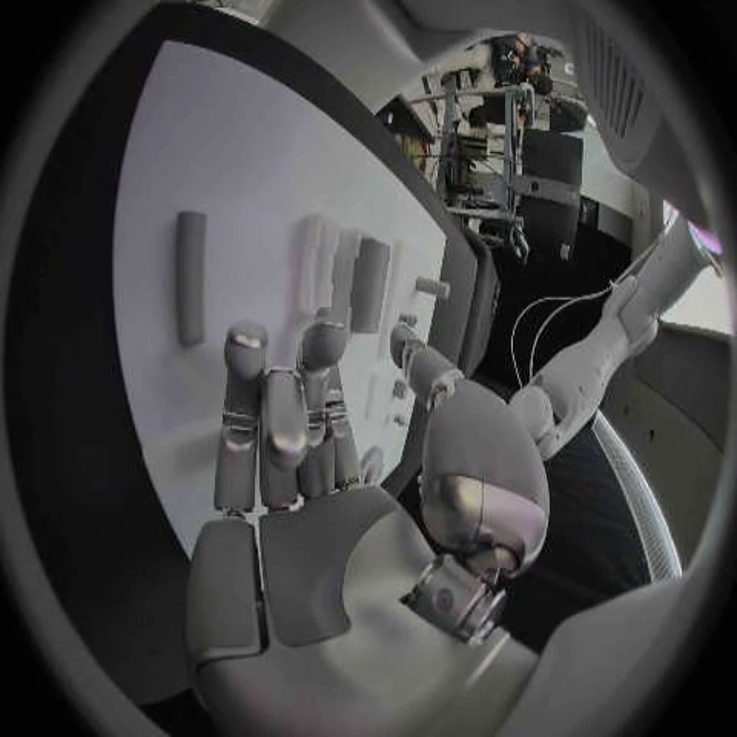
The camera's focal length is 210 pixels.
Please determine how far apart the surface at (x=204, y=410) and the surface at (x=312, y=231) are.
4.4 inches
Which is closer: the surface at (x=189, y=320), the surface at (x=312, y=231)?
the surface at (x=189, y=320)
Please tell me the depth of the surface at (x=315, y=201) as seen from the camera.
4.6 inches
